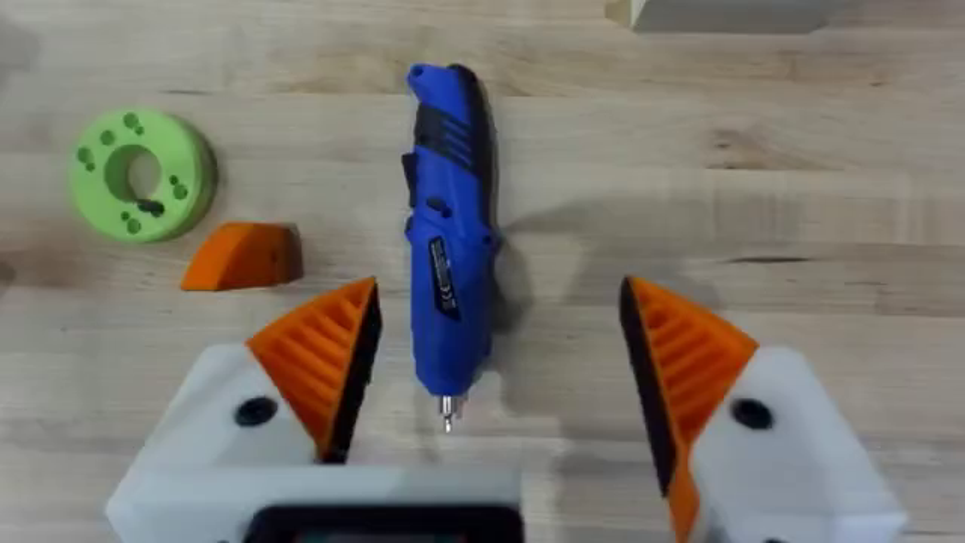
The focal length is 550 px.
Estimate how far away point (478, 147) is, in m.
0.336
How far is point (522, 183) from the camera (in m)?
0.366
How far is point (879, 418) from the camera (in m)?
0.354
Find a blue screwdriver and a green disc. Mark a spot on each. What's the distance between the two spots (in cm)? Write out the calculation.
Blue screwdriver: pixel (450, 227), depth ≈ 32.7 cm
Green disc: pixel (143, 171), depth ≈ 37.6 cm
Gap across the image ≈ 21.6 cm
Depth gap = 37.6 - 32.7 = 4.9 cm
Distance = sqrt(gap across the image^2 + depth gap^2) = sqrt(21.6^2 + 4.9^2) = 22.1 cm
